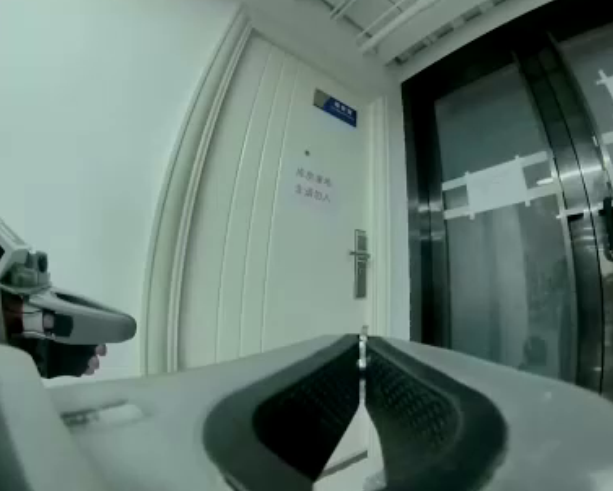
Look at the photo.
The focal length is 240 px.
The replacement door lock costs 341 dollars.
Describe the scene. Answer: A gripper points toward a closed white door with a metal handle and a small blue sign. To the right are dark-framed glass doors with a paper taped on the glass. Part of another gripper-like device and a hand's fingertips can be seen at the left.
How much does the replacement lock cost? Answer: 341 dollars
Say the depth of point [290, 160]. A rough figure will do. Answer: 98 cm
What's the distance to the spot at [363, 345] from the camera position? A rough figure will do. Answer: 11 cm
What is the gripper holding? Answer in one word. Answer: Nothing
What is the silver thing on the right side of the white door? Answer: It is a door handle with a long metal plate.
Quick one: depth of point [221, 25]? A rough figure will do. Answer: 79 cm
